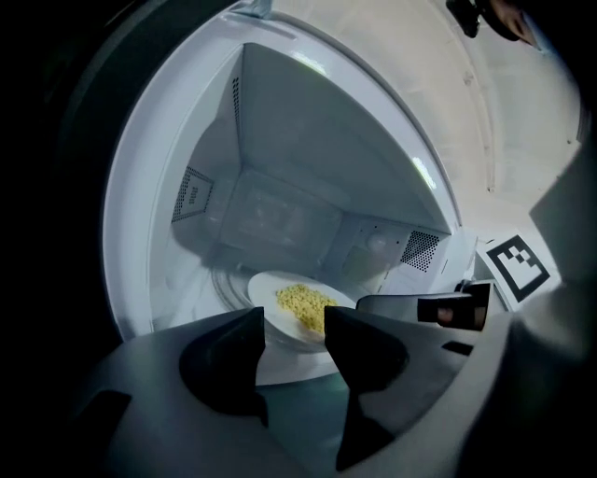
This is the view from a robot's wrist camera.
how far away is point (202, 180) from the camera in this shot
Tell me briefly.
Maybe 5.9 in.
How far is point (381, 208) from where the picture was taken? Tell me briefly.
Roughly 8.9 in.
Can you tell if point (407, 217) is closer to the camera than point (269, 249)?
Yes
Point (243, 160) or point (228, 192): which one is farther away from the camera? Tell me briefly.
point (228, 192)
Tell me how far into the scene point (427, 209) sits, measured from the camera. Tell me briefly.
Maybe 4.9 in.
